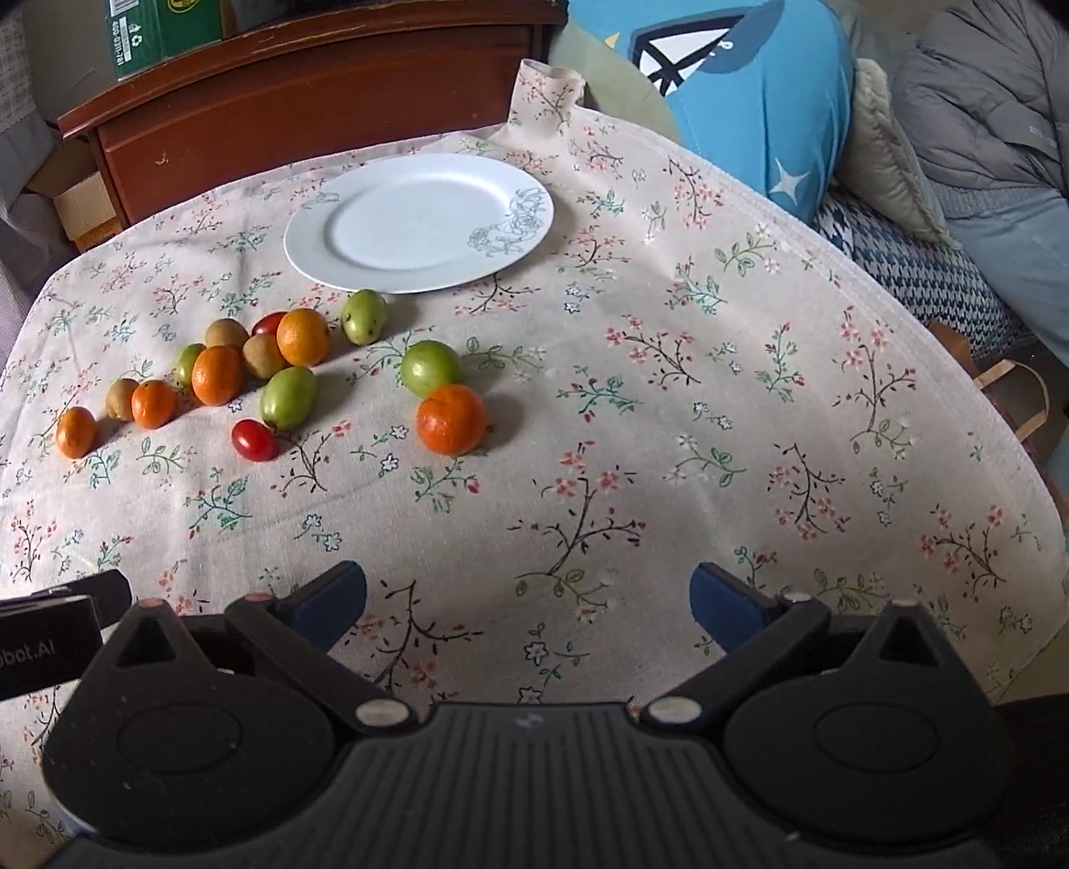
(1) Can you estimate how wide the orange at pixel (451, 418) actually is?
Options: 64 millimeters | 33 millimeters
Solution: 33 millimeters
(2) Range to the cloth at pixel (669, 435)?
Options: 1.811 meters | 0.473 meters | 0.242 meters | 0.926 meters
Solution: 0.242 meters
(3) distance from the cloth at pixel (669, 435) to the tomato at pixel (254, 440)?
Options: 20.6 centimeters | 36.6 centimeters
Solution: 20.6 centimeters
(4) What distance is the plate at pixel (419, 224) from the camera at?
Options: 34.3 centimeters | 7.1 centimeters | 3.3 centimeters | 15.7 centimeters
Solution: 34.3 centimeters
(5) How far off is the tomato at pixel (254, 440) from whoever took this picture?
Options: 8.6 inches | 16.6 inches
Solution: 8.6 inches
